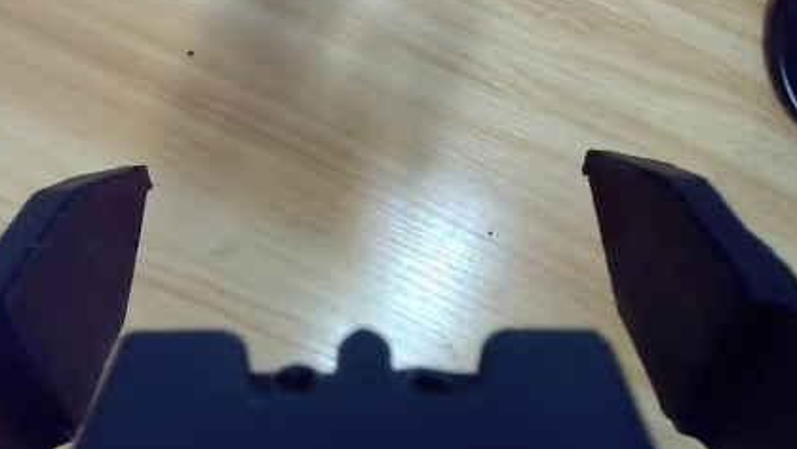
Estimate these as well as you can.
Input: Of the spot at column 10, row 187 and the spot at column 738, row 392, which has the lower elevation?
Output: The spot at column 10, row 187
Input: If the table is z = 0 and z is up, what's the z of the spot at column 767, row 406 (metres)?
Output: 0.19 m
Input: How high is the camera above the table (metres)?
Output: 0.26 m
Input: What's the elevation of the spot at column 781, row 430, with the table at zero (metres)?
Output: 0.19 m
